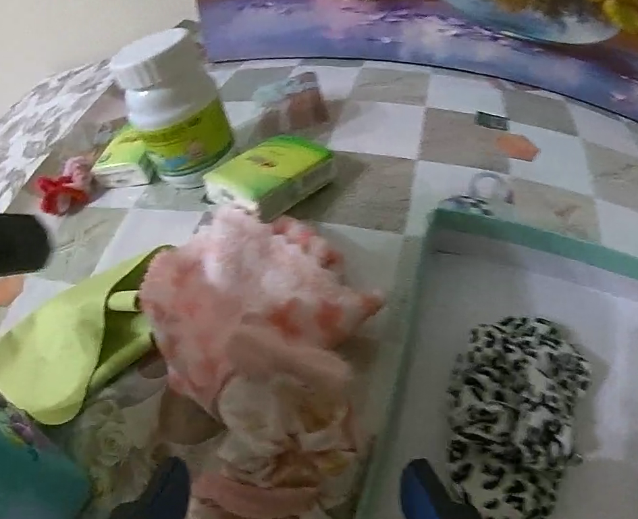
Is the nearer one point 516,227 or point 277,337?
point 277,337

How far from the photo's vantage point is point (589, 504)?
127mm

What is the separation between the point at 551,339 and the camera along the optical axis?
0.16 m

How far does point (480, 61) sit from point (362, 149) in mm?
169

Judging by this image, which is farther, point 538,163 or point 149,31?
point 149,31

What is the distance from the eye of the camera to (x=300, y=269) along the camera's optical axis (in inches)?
7.59

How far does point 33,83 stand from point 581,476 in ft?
2.93

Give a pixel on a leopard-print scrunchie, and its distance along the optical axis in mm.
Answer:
(520,399), 127 mm

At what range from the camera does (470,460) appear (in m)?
0.13

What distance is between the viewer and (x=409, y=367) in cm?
17.5

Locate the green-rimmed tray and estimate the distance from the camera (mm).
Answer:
[383,455], 145 mm

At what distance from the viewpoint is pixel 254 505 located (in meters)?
0.12

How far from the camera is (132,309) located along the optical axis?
193mm

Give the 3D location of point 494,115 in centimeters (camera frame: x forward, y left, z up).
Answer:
(29.2, -13.5, 11.8)

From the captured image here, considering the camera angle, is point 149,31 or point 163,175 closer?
point 163,175

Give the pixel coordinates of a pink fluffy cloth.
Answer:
(257, 311)

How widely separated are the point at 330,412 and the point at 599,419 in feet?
0.43

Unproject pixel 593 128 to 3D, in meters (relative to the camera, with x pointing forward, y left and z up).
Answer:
(0.282, -0.226, 0.124)

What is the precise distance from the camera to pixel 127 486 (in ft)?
0.52

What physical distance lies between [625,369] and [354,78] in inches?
11.86
